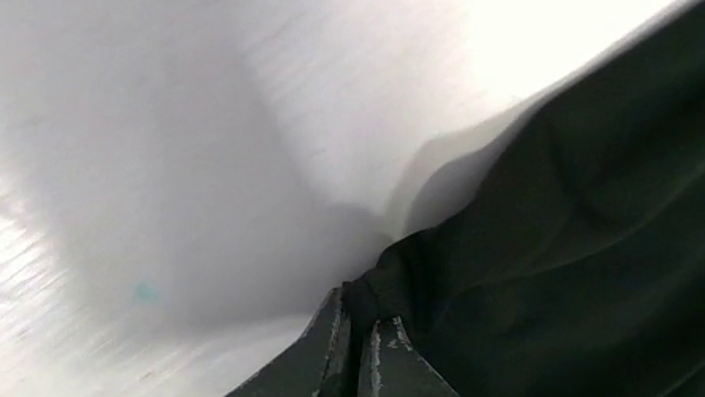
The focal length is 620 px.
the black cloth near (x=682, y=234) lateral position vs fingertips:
Right 9.2 cm
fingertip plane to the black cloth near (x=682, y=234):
3.6 cm
